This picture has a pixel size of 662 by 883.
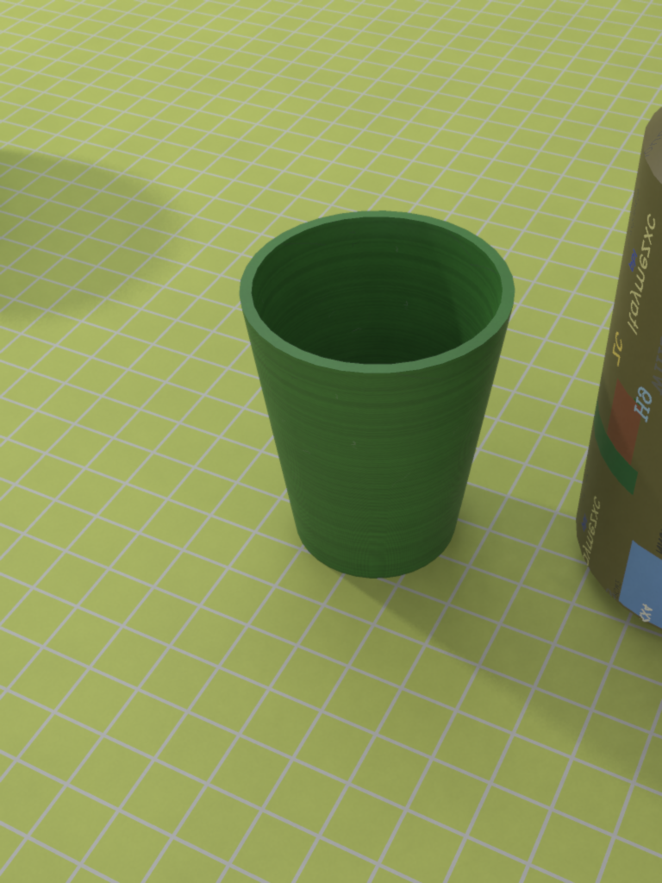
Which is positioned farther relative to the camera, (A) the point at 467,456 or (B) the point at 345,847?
(A) the point at 467,456

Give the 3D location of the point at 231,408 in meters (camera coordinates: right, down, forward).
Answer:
(-0.032, -0.011, 0.377)

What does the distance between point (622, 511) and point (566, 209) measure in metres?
0.203

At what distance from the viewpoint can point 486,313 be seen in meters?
0.296

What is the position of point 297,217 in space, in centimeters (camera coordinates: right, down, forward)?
(-1.3, -8.8, 45.9)

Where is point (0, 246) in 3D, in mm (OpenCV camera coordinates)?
(-128, -76, 449)

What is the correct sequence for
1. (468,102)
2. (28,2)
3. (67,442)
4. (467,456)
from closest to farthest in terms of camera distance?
(467,456) → (67,442) → (468,102) → (28,2)

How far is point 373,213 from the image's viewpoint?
307 mm

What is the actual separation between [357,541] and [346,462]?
3.4 cm

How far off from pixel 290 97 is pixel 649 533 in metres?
0.322

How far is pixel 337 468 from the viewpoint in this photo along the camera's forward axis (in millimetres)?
289

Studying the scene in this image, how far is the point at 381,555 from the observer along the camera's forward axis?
1.033 feet

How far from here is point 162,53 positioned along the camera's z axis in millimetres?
570

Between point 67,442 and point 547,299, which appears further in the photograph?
point 547,299

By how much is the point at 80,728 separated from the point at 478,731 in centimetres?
9.9

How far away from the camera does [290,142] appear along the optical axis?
503 millimetres

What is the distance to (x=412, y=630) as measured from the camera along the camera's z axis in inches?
12.21

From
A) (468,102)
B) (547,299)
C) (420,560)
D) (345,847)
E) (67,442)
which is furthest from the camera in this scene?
(468,102)

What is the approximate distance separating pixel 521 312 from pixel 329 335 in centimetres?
11.1

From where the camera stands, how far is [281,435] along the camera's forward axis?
29.6 cm

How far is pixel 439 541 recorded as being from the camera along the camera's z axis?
1.055 feet

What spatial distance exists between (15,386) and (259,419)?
8.4cm
